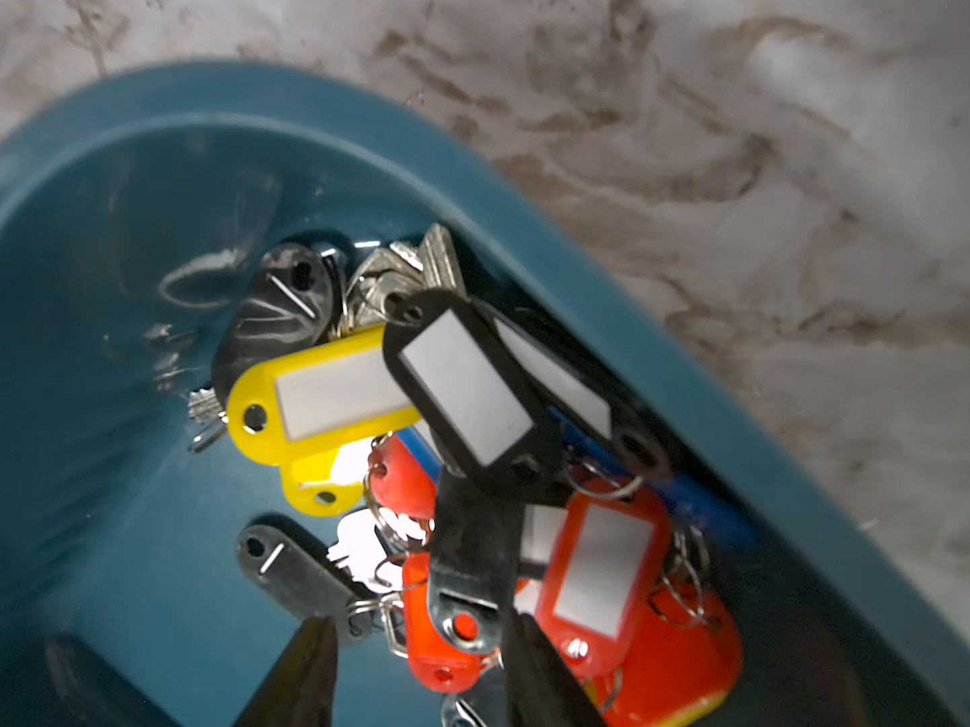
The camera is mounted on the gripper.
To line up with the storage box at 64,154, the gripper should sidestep left.
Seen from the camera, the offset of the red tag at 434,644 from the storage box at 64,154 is 4.2 centimetres to the right, 9.2 centimetres down and 7.8 centimetres forward.
